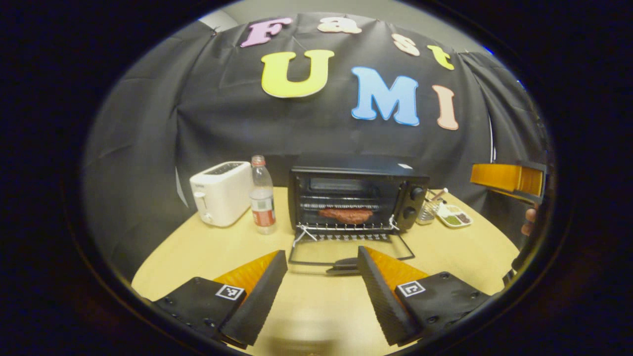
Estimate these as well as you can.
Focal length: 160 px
Need to know the nearer one: point column 202, row 256 or point column 259, row 81. Point column 202, row 256.
how much farther is point column 448, row 152 compared to point column 396, row 229
Give it in m. 0.280 metres.
Tell me how far into the scene point column 392, row 260 sits, measured from the camera. Give it in m. 0.106 metres.
